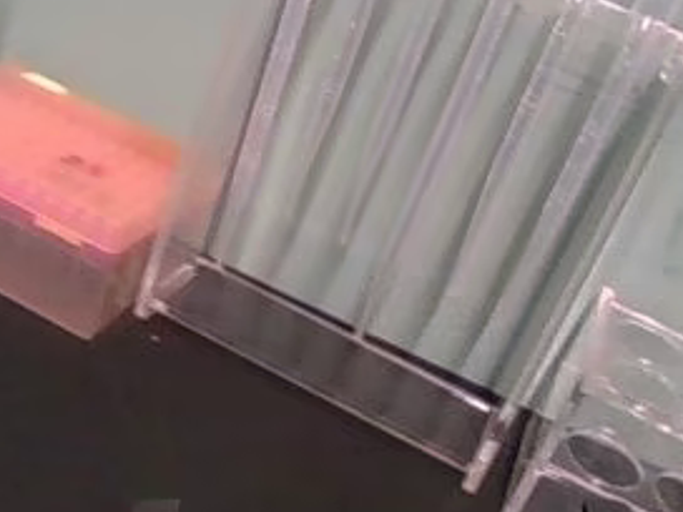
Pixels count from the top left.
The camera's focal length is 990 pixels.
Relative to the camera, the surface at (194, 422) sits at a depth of 0.361 meters.
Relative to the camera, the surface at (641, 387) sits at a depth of 0.413 meters.
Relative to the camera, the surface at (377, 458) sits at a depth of 0.379 meters.
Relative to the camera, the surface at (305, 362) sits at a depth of 0.413 meters.
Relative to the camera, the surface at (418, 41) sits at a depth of 0.386 meters.
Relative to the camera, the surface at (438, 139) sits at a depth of 0.400 meters.
